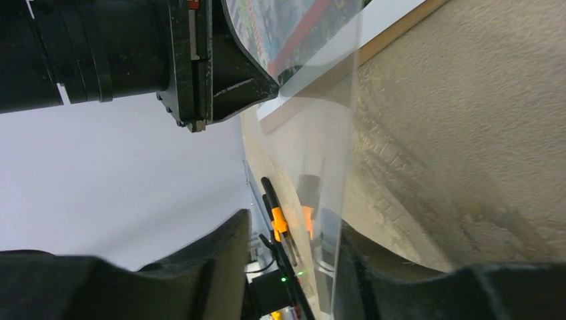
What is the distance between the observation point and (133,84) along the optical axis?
167 mm

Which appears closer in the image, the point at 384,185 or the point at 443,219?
the point at 443,219

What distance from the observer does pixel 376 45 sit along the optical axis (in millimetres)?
126

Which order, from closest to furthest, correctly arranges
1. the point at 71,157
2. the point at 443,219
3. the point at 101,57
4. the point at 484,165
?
the point at 484,165 < the point at 443,219 < the point at 101,57 < the point at 71,157

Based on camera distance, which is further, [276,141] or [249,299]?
[249,299]

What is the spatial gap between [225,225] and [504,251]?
99mm

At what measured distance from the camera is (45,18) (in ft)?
0.439

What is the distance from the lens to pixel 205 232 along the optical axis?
0.781 m

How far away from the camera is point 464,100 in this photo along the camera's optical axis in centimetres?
9.5

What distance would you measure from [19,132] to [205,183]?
0.334m

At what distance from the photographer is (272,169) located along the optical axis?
0.405m

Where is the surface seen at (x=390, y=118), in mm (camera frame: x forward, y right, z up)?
(134, 47, 21)

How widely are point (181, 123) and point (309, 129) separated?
95mm

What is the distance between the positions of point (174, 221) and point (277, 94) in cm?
56.4

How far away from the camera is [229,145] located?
0.631m

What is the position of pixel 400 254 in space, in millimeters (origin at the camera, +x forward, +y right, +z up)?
(156, 61, -49)

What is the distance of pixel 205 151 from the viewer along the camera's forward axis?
61.6 centimetres
